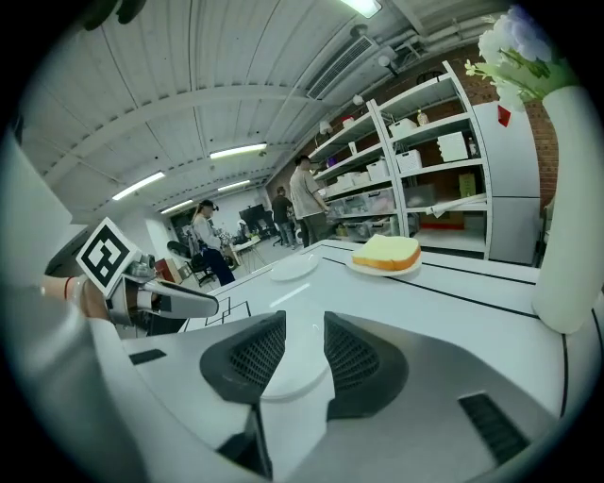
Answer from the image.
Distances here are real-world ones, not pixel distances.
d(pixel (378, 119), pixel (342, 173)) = 1.48 m
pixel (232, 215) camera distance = 5.15 m
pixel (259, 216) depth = 5.35 m
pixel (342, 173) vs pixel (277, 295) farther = pixel (342, 173)
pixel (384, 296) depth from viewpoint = 0.20 m
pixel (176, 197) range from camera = 3.82 m
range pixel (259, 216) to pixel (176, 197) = 3.14 m
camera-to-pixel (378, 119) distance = 1.22 m
